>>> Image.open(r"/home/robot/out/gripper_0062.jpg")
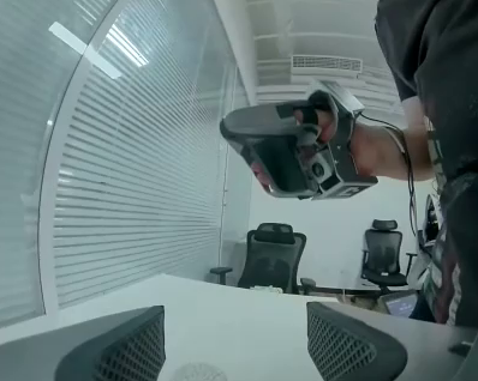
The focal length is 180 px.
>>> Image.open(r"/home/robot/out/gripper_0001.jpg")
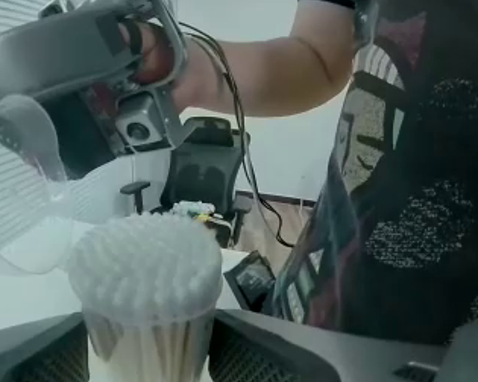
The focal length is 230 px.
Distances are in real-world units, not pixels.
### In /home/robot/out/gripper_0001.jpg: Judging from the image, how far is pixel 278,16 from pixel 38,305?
roughly 2.51 m

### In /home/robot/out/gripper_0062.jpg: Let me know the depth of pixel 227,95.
roughly 1.27 m

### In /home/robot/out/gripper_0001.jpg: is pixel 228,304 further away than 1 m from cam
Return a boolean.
false

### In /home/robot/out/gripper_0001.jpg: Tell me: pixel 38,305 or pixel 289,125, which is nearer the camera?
pixel 38,305

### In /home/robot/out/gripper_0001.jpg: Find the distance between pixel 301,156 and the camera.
roughly 2.63 m

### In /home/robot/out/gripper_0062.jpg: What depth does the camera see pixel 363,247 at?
roughly 2.21 m

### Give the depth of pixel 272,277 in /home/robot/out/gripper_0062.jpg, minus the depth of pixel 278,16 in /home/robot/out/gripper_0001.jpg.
-0.47 m

